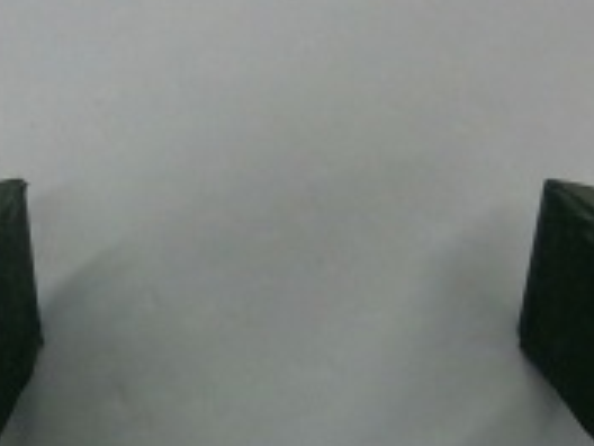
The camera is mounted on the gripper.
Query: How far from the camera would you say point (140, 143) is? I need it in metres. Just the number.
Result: 0.120
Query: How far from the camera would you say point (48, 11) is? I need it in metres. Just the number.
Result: 0.131
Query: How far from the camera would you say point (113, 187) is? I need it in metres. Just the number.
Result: 0.116
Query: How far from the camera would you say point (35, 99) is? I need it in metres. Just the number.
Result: 0.122
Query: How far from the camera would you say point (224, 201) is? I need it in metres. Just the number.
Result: 0.117
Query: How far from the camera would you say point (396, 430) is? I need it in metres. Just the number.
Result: 0.102
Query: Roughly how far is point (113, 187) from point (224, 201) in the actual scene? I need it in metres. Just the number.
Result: 0.018
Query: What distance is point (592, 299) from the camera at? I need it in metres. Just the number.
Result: 0.083
